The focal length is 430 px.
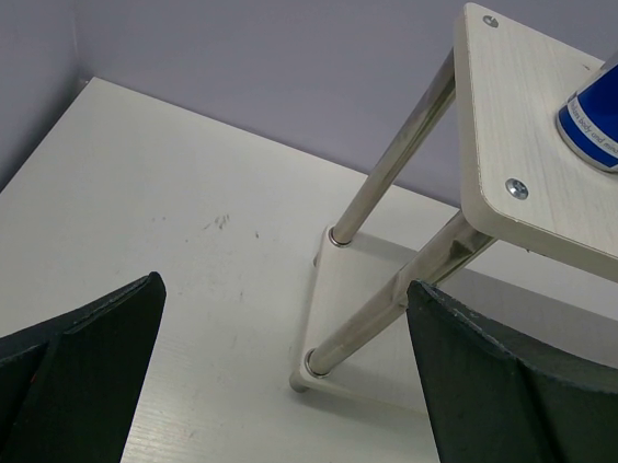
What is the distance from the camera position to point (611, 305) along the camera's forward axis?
2.294 feet

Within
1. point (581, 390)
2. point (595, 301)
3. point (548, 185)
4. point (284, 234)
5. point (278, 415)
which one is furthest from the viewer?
point (595, 301)

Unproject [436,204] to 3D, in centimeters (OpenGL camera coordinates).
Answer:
(20.6, 4.4, -69.7)

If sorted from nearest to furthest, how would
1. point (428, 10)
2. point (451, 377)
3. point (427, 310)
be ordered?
point (451, 377)
point (427, 310)
point (428, 10)

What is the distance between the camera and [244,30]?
52.9cm

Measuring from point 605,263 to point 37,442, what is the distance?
0.232 m

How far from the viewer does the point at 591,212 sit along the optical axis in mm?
215

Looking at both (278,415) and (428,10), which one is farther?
(428,10)

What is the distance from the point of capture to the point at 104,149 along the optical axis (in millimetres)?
554

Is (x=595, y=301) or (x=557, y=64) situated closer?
(x=557, y=64)

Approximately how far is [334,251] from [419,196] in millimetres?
255

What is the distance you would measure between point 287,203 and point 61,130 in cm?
31.0

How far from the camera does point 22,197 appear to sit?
483 mm

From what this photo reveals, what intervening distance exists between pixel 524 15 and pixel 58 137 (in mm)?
571

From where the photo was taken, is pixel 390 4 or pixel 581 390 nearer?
pixel 581 390

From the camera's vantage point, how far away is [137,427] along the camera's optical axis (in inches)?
15.67

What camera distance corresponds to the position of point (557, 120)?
0.818 feet

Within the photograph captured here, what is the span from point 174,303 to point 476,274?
14.80 inches

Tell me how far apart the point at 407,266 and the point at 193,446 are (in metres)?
0.283

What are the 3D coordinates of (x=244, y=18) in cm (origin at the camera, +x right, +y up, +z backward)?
(-7.8, 25.8, -51.6)

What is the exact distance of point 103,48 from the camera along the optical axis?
0.581 meters

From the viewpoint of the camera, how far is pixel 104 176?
532 millimetres

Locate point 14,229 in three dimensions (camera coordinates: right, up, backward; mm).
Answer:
(-324, 2, -461)
